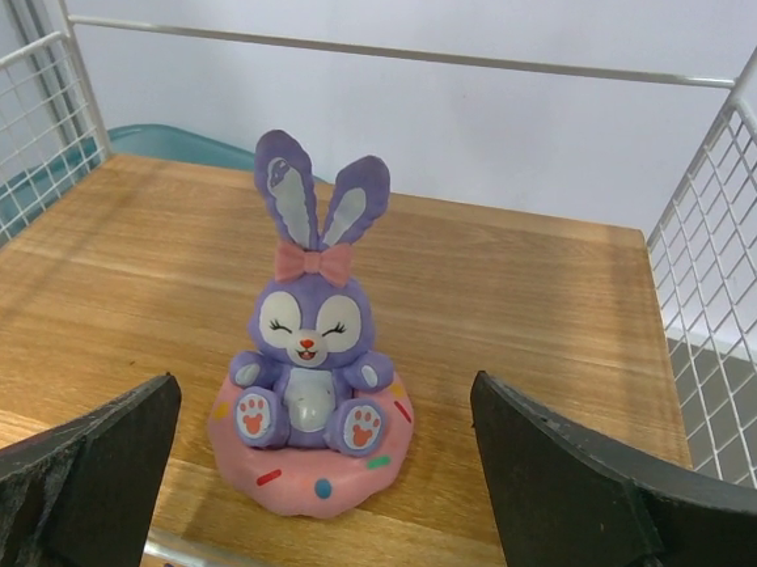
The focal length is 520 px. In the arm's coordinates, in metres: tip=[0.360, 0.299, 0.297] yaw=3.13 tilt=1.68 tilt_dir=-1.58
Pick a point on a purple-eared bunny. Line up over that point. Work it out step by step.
Purple-eared bunny: at (309, 326)
Where the gripper would land: (324, 386)
Error right in the picture: about -0.004 m
Error up in the picture: about 0.009 m
Picture right, in the arm's axes = (cos(yaw), sin(yaw)) = (cos(3.13), sin(3.13)) = (-1.000, 0.012)
Picture up, in the arm's axes = (-sin(yaw), cos(yaw)) = (-0.012, -1.000)
Move = error right * picture right + error up * picture up = -0.004 * (-1.000, 0.012) + 0.009 * (-0.012, -1.000) = (0.004, -0.009) m
Goal = tip + move = (0.360, 0.299) + (0.004, -0.009) = (0.364, 0.290) m
Distance to move = sqrt(0.004^2 + (-0.009)^2) = 0.010 m
Lined up already (within 0.02 m)? 0.010 < 0.02, so yes
